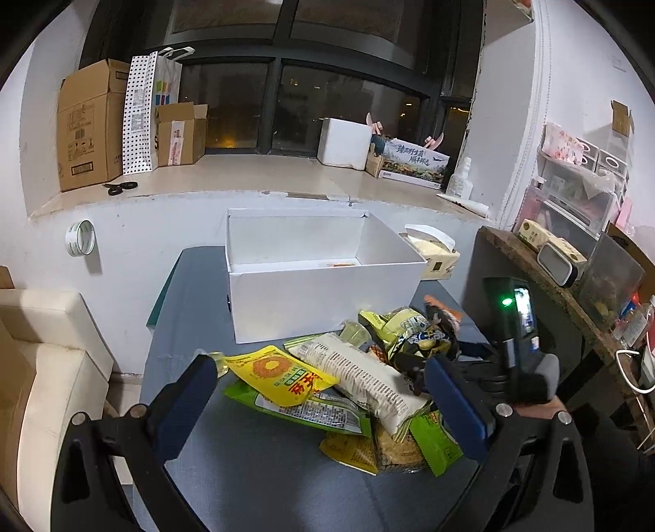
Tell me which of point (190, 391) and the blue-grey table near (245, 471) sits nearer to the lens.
point (190, 391)
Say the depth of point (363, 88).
810 mm
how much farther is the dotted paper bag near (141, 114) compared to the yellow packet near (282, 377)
205 mm
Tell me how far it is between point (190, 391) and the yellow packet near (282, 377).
180 mm
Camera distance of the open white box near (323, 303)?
328 mm
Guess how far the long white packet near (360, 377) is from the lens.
244 mm
